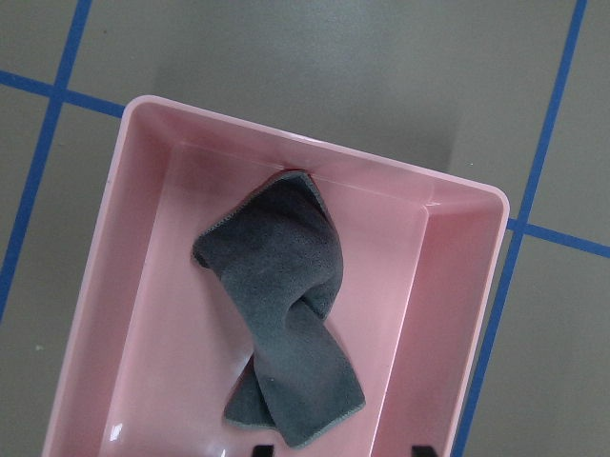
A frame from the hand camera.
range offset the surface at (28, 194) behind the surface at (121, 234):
6 cm
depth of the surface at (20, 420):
35 cm
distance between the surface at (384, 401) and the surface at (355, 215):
16 cm
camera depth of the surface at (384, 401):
38 cm
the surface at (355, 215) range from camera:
38 cm
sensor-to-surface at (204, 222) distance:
36 cm
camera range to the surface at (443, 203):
35 cm
